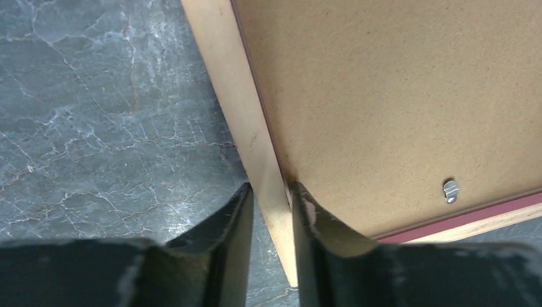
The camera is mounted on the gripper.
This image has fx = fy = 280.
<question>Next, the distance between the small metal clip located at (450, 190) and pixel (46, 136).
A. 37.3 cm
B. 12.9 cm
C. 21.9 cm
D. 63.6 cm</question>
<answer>C. 21.9 cm</answer>
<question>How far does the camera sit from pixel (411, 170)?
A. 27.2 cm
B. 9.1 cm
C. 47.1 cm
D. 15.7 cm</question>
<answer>D. 15.7 cm</answer>
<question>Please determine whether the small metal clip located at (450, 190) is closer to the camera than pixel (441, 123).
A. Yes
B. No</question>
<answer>B. No</answer>
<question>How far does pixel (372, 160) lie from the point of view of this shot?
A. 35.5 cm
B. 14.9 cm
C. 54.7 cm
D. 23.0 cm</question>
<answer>B. 14.9 cm</answer>
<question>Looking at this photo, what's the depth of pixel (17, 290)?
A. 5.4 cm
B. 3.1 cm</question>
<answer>B. 3.1 cm</answer>
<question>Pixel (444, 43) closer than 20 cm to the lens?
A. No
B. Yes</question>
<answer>B. Yes</answer>
